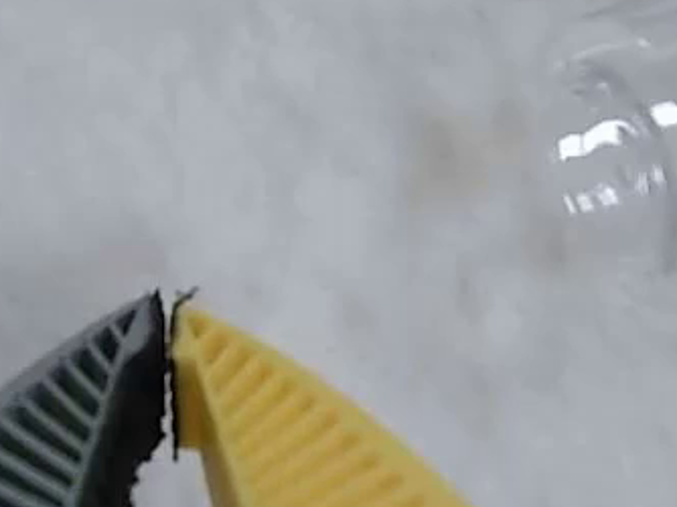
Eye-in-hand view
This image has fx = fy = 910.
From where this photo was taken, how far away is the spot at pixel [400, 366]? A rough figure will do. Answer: ~14 cm
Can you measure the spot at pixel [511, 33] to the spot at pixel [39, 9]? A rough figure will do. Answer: ~8 cm
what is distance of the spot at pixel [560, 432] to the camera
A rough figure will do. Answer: ~15 cm
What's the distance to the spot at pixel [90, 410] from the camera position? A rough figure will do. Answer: ~11 cm
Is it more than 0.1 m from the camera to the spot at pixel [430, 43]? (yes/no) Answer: yes
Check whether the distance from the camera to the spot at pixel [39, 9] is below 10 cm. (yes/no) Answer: no
